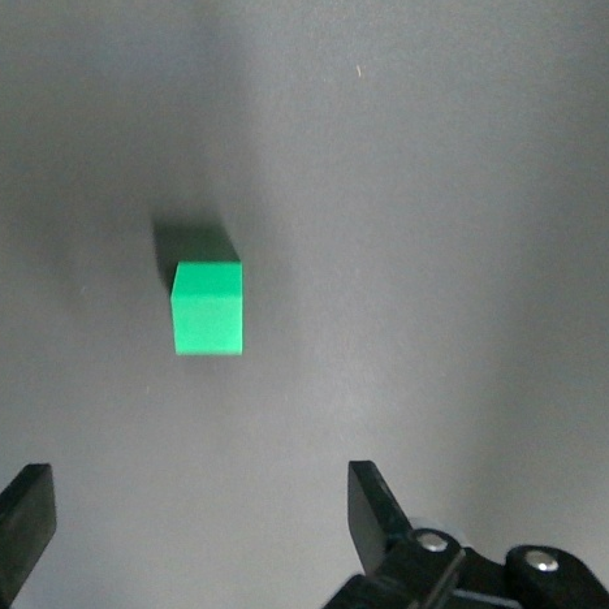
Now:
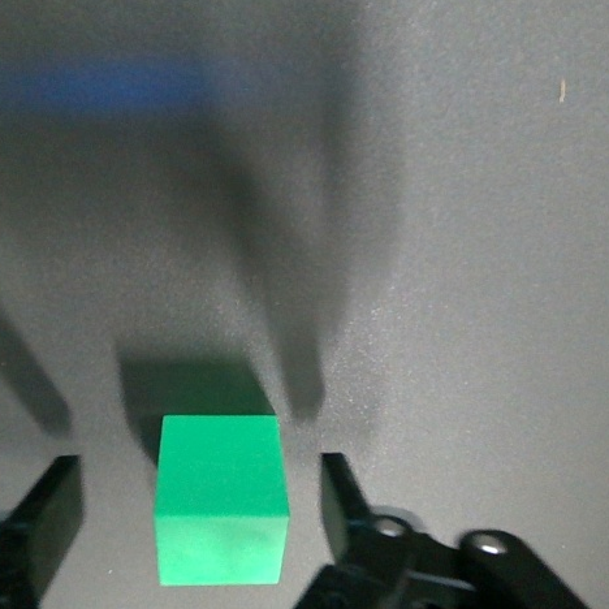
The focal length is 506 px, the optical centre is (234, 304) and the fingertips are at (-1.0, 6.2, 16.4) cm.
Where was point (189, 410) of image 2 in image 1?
[191, 259]
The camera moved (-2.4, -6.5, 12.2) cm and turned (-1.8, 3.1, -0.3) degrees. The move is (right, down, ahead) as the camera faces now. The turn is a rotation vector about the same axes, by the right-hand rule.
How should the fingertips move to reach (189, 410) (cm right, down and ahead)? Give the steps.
Match in image 1: (191, 259)
Lens distortion: small
Without the rotation = (191, 259) rotated by (1.8, -3.1, 0.3) degrees = (163, 242)
Shift in y = 242 - 410 = -168 px
Pixels from centre = 242 - 304 = -62 px
Depth = (focal length × move down - pixels from centre × move ahead) / shift = (506 × (-6.5) - (-62) × 12.2) / (-168) = (-3289 - (-756.4)) / (-168) = -2532.6 / (-168) = 15.1 cm
Right of the camera = (x - centre x) × depth / focal length = (189 - 234) × 15.1 / 506 = -1.3 cm
Down from the camera = (y - centre y) × depth / focal length = (410 - 304) × 15.1 / 506 = 3.2 cm
From the fingertips = (right, down, depth) - fingertips = (-1.3, 3.2, 15.1) - (-1.0, 6.2, 16.4) = (-0.3, -3.0, -1.3) cm
Between the fingers? no
